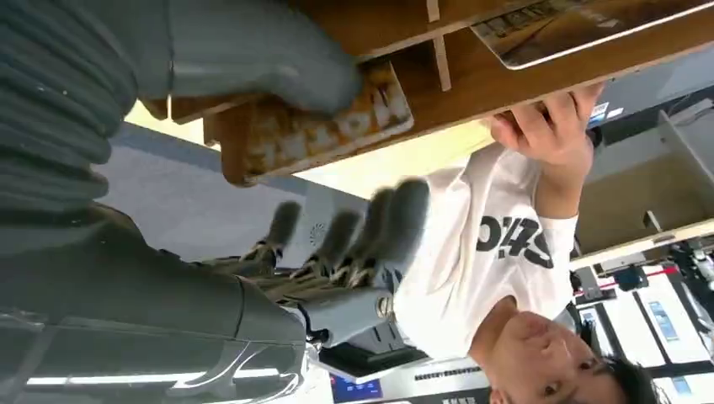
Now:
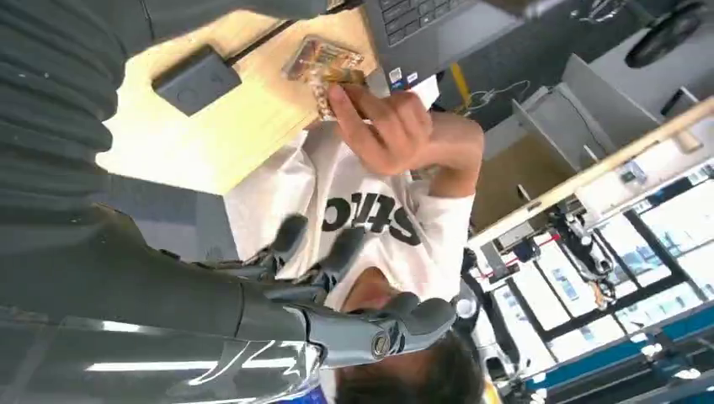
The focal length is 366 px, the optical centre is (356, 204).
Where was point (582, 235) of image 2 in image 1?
[711, 278]
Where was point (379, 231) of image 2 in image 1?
[516, 253]
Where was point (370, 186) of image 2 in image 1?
[520, 211]
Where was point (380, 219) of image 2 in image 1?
[519, 242]
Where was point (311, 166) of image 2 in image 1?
[469, 184]
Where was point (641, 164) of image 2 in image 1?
out of view
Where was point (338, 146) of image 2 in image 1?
[496, 165]
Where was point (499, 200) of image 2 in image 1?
[616, 222]
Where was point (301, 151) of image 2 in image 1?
[465, 171]
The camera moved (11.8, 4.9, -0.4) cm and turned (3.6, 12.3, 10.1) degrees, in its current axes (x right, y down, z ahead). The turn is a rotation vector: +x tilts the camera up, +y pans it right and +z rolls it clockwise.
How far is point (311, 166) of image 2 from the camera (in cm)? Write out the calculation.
Match in image 1: (469, 184)
Lens distortion: small
With the camera's turn undone = (469, 184) rotated by (-3.6, -12.3, -10.1) degrees = (384, 195)
Parallax in x = 384 − 311 = 73 px
Pixels from centre = 384 − 356 = 28 px
Depth = (focal length × move right − pixels from centre × move ahead) / parallax = (366 × 11.8 − 28 × (-0.4)) / 73 = (4318.8 − (-11.2)) / 73 = 4330 / 73 = 59.3 cm
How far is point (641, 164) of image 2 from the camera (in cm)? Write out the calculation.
Match in image 1: out of view, so can't triangulate
Depth ≈ 233.4 cm
